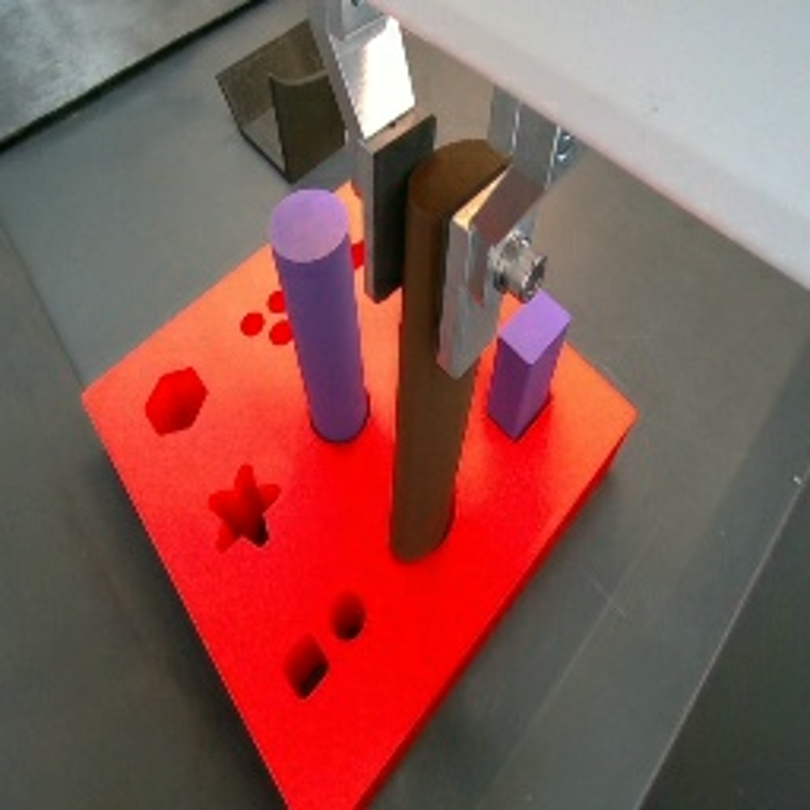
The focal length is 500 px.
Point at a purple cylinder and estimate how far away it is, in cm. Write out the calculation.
Pixel: (308, 232)
Opposite edges: (292, 319), (355, 312)
Apparent span = sqrt((355 - 292)^2 + (319 - 312)^2) = 63 px
Physical span: about 2.7 cm
Depth = focal length * physical span / apparent span = 500 * 2.7 / 63 = 21.4 cm
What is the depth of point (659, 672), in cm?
26.7
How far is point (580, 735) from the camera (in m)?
0.256
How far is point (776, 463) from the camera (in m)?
0.318
